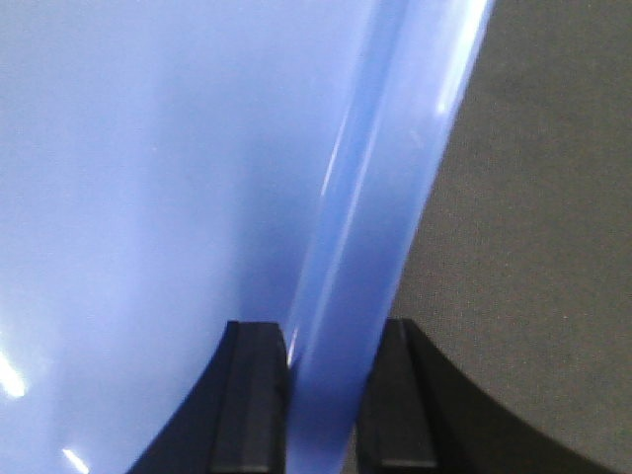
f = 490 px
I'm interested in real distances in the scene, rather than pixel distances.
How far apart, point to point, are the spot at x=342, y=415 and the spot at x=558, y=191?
They're about 38.4 centimetres apart.
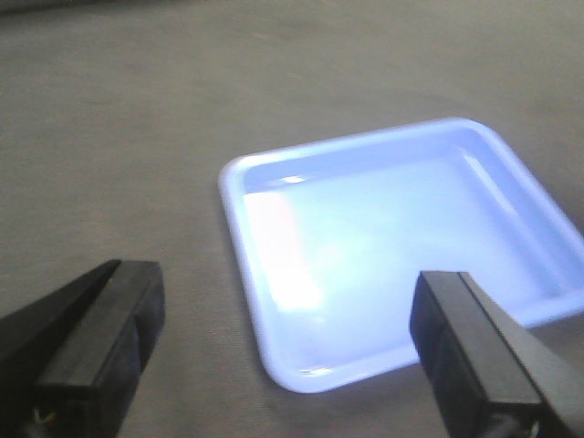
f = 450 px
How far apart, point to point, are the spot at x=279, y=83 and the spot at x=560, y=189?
They're about 38.3 centimetres apart.
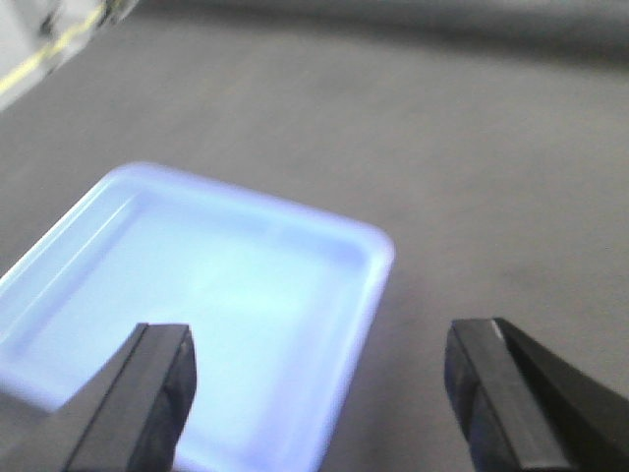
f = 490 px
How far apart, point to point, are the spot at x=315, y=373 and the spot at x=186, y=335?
They're about 33.3 centimetres apart.
